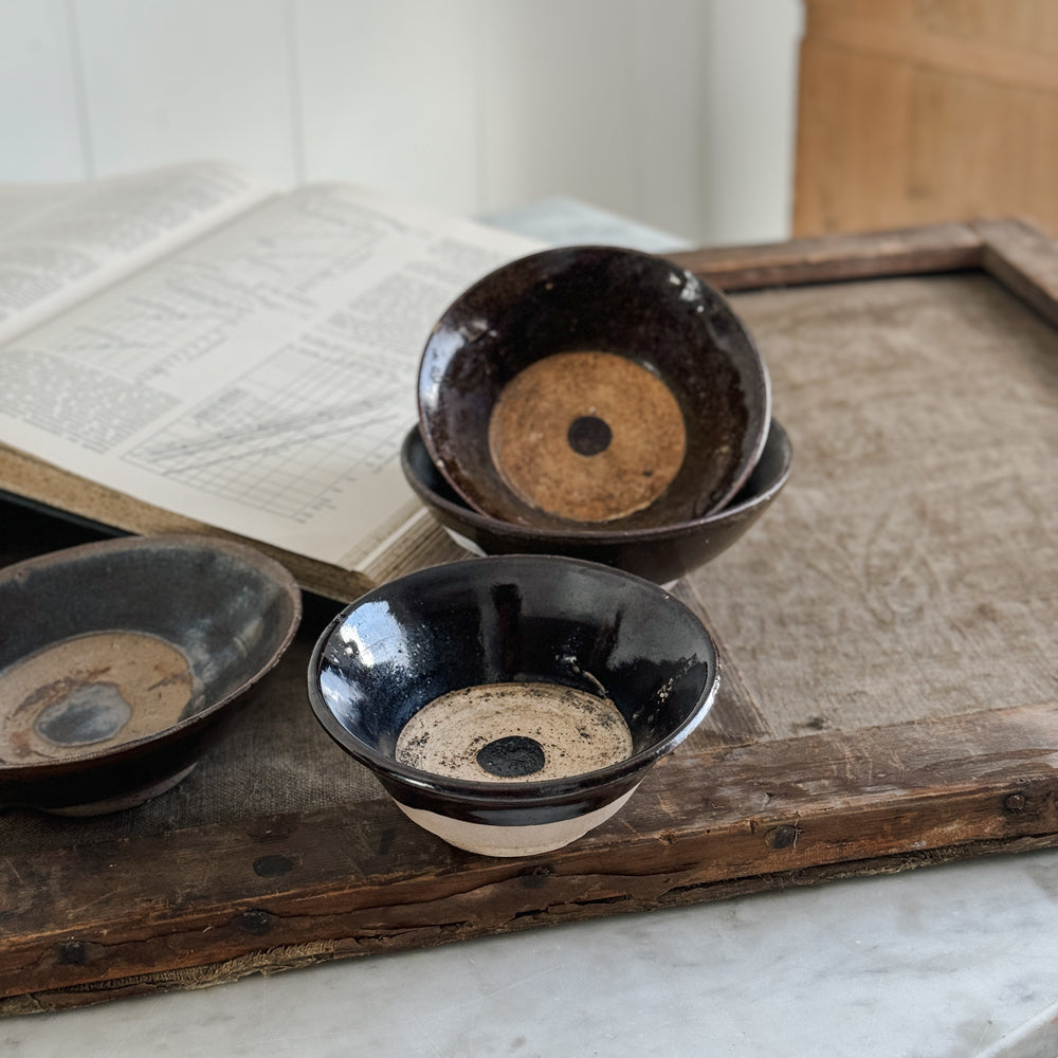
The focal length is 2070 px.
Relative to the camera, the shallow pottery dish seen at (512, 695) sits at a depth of 76.6 cm.
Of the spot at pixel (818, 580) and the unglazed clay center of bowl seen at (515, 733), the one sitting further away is the spot at pixel (818, 580).
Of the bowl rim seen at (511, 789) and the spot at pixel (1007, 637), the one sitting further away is the spot at pixel (1007, 637).
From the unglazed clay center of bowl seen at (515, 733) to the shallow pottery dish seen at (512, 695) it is 2.2 cm.
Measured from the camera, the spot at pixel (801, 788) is 75.1 cm away.
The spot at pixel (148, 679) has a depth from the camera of 81.8 cm.
